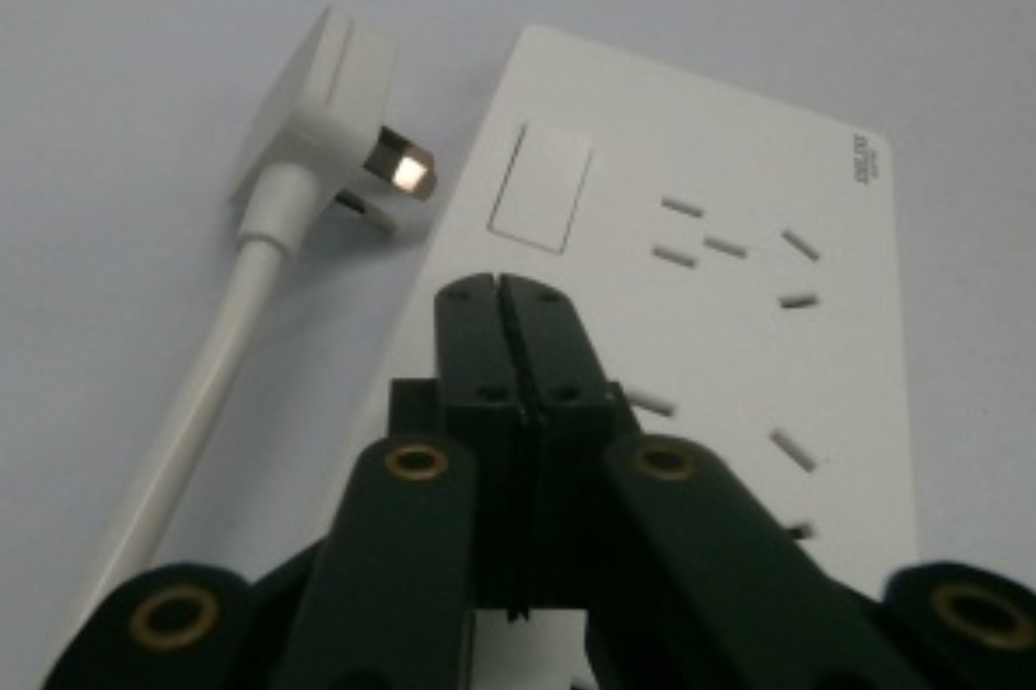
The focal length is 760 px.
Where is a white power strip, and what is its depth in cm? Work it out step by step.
Location: (666, 194)
Edges: (433, 238), (900, 361)
Apparent span = √((900 - 433)² + (361 - 238)²) = 483 px
Real span ≈ 8.3 cm
Distance from the camera = focal length × real span / apparent span = 760 × 8.3 / 483 = 13.1 cm
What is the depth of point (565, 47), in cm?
16.7
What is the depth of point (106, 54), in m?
0.182
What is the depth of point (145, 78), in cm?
17.9
